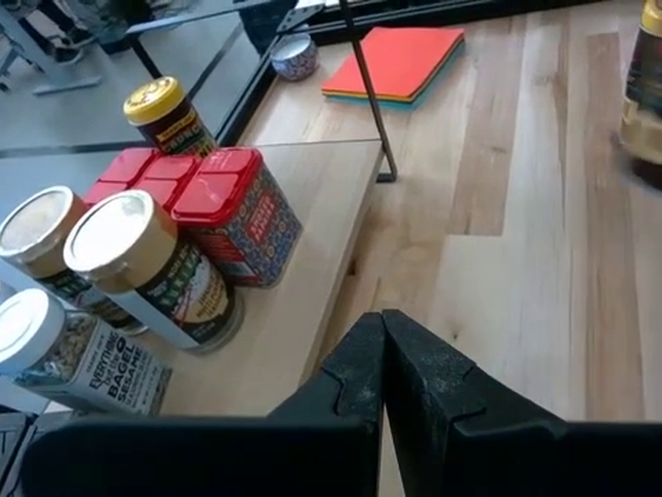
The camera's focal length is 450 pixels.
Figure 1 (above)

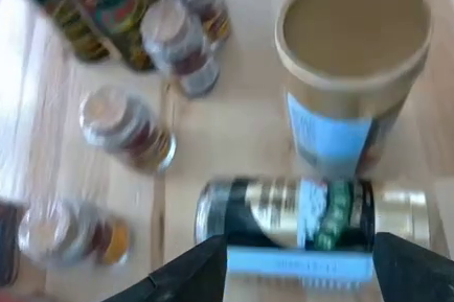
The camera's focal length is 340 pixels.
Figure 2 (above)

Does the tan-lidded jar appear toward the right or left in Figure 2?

left

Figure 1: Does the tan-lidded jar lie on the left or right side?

left

